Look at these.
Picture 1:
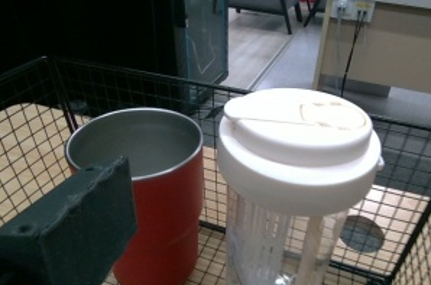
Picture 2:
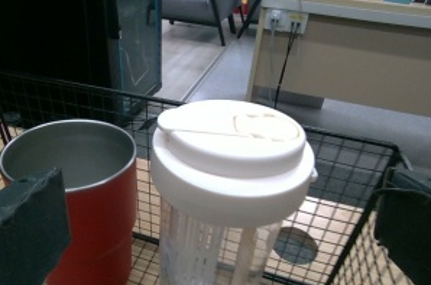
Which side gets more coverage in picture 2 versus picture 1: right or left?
right
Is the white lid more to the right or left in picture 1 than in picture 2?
right
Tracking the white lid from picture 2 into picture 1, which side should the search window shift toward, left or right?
right
